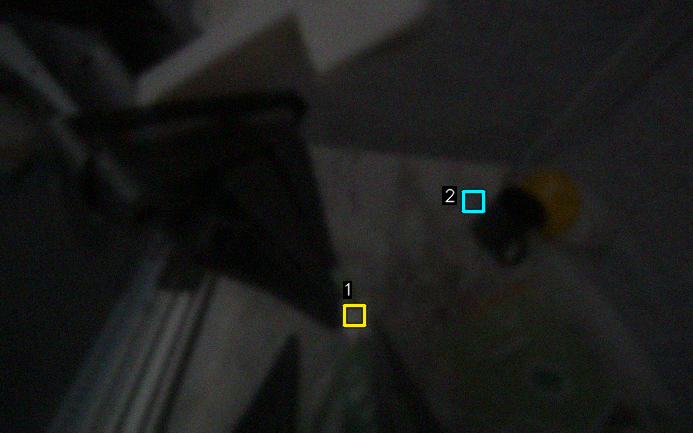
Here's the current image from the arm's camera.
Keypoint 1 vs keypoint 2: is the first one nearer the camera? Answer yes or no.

Yes.

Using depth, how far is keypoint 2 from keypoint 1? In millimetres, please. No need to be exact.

550 mm.

